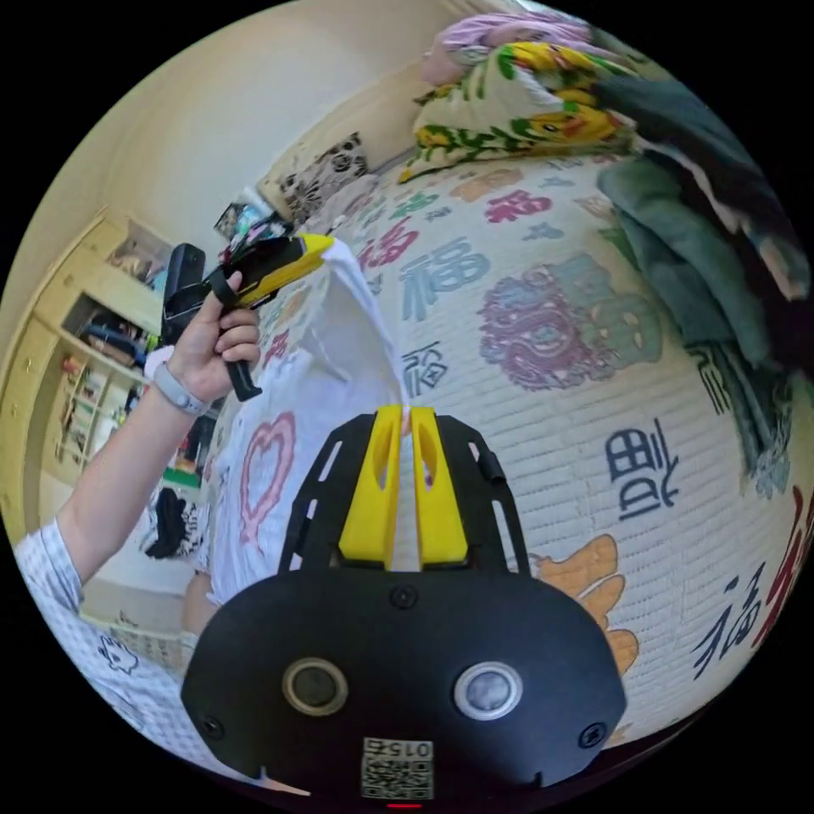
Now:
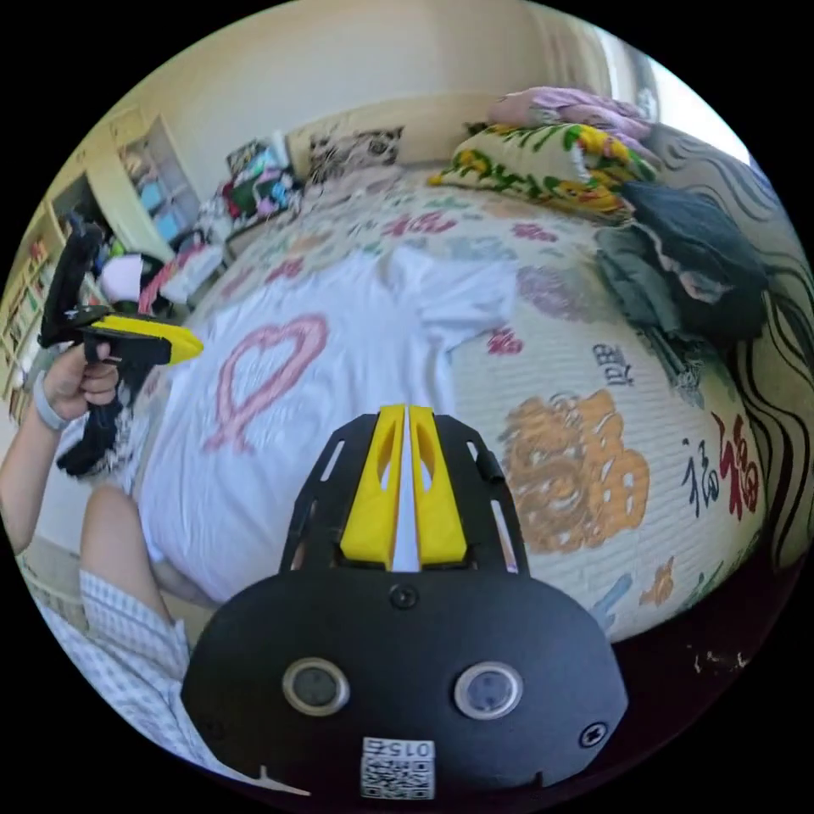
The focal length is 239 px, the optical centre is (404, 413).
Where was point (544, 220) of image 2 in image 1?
[532, 180]
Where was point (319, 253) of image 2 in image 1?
[298, 322]
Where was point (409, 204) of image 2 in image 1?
[378, 221]
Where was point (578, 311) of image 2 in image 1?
[585, 352]
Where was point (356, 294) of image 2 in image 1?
[315, 387]
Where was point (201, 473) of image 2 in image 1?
[241, 563]
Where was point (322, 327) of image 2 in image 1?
[293, 431]
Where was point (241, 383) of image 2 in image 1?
[252, 488]
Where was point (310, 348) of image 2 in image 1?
[286, 461]
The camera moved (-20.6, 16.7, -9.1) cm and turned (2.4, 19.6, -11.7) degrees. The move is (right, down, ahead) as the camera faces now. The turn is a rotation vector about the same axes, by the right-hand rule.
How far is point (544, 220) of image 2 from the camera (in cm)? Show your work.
Match in image 1: (532, 180)
Lens distortion: too large to triangulate
Depth by eye: about 57.8 cm
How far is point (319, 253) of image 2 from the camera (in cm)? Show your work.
Match in image 1: (298, 322)
Lens distortion: too large to triangulate
Depth by eye: about 65.2 cm
